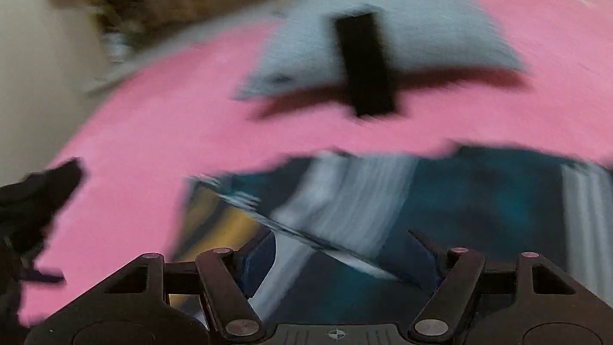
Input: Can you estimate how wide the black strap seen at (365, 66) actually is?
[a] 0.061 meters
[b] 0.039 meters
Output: a
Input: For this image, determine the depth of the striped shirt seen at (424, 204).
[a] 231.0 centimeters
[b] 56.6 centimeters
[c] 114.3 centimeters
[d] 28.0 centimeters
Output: d
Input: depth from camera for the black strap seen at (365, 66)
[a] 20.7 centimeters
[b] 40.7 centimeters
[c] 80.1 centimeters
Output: b
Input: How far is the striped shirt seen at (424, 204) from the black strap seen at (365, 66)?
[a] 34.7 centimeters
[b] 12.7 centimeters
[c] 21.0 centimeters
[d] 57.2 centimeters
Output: c
